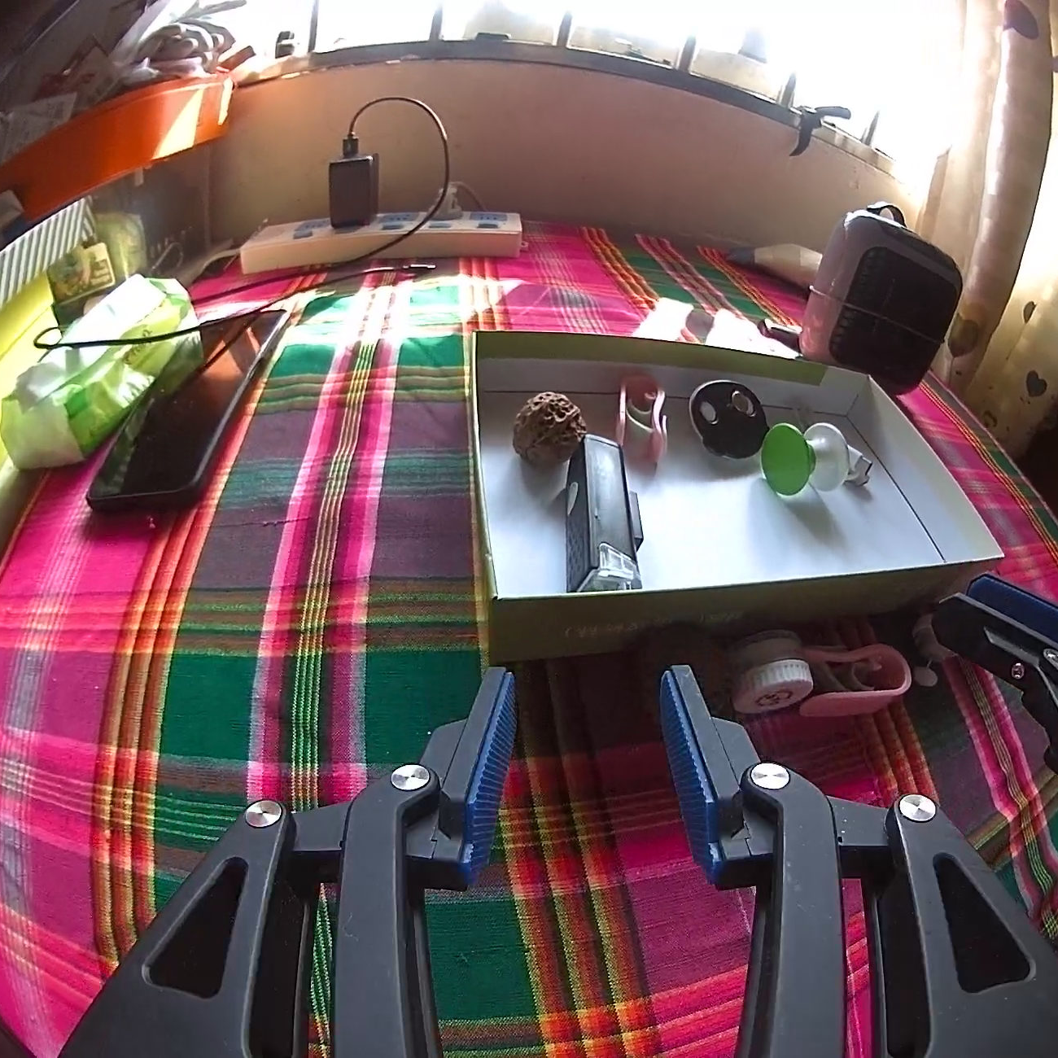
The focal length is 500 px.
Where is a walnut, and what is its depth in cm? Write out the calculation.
Pixel: (548, 427)
Opposite edges: (525, 462), (569, 398)
Size in pixels = √((569 - 525)² + (462 - 398)²) = 78 px
Physical size ≈ 3.2 cm
Depth = focal length × physical size / size in pixels = 500 × 3.2 / 78 = 20.5 cm
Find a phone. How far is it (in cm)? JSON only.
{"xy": [181, 423], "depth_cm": 18.3}
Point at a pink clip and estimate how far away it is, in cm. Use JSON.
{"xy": [860, 688], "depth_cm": 15.5}
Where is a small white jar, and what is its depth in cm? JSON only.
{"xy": [771, 679], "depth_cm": 13.8}
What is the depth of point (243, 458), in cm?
18.6
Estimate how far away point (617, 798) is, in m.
0.13
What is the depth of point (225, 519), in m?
0.16
